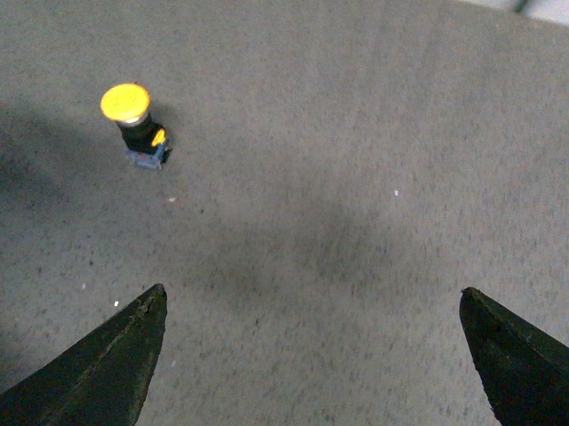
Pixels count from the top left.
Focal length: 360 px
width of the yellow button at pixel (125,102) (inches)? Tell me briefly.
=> The yellow button at pixel (125,102) is roughly 1.5 inches across.
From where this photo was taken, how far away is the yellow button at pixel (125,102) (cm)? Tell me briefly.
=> The yellow button at pixel (125,102) has a depth from the camera of 27.6 centimeters.
